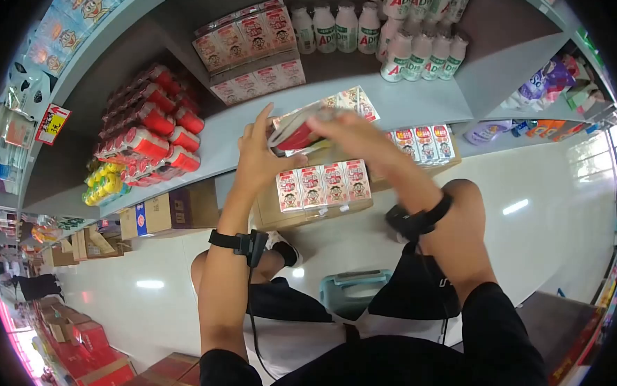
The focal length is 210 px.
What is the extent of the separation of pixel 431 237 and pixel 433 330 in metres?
0.237

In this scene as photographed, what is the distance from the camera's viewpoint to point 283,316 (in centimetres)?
39.0

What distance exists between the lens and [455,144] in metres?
0.487

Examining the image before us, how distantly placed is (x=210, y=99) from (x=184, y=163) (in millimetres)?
180

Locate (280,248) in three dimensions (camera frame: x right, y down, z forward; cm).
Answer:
(-10.8, 21.4, 81.4)

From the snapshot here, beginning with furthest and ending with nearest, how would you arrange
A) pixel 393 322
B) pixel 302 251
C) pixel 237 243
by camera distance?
pixel 302 251, pixel 393 322, pixel 237 243

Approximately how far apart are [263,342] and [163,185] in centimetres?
45.5

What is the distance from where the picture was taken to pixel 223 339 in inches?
10.04

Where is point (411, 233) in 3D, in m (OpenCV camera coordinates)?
(0.176, 0.068, 0.331)

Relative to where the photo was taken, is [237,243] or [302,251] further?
[302,251]

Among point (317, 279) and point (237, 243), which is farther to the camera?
point (317, 279)

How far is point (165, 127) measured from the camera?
335 millimetres

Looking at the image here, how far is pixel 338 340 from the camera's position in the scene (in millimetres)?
376

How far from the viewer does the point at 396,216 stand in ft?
1.069

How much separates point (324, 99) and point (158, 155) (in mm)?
348

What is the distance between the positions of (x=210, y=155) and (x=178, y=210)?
0.284 metres

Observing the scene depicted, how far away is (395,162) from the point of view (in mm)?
267

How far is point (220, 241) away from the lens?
32.4cm

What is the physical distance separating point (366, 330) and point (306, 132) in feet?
1.365

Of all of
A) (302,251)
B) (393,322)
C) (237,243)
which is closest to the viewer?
(237,243)

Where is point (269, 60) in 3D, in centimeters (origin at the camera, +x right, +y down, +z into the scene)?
(-7.6, -26.5, 36.5)

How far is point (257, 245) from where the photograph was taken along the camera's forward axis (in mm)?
379
